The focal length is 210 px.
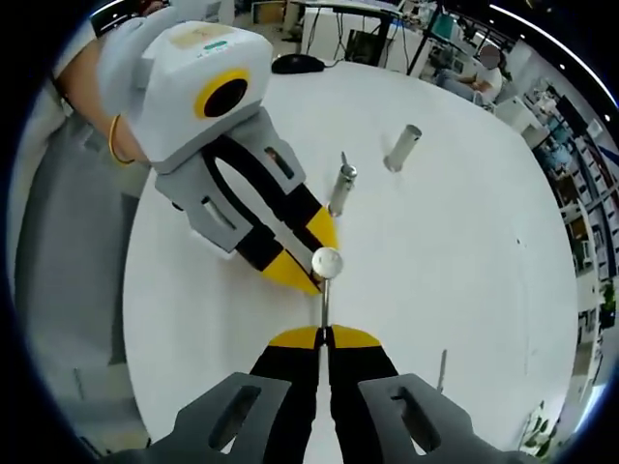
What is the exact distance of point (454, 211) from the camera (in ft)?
0.766

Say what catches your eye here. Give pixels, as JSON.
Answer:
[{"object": "cotter", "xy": [325, 301]}]

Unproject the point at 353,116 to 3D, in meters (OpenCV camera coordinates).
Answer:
(0.053, -0.184, 0.275)

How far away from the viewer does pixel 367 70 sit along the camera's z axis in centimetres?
36.6

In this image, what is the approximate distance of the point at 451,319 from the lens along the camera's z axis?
0.591ft

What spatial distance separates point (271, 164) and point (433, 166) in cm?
24.9

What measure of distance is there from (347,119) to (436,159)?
0.495 ft

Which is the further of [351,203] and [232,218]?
[351,203]

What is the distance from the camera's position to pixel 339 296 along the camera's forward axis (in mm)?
179

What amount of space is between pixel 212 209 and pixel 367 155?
207 mm

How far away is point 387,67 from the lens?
1369mm

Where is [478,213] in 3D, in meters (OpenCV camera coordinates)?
(0.241, -0.034, 0.241)

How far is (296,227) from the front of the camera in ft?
0.447

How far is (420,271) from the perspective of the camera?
197 millimetres

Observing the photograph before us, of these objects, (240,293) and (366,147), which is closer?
(240,293)

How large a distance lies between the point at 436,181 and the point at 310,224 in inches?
8.49

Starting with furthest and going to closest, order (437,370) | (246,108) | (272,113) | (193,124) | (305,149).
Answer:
(272,113)
(305,149)
(437,370)
(246,108)
(193,124)

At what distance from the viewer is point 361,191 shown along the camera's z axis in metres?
0.222
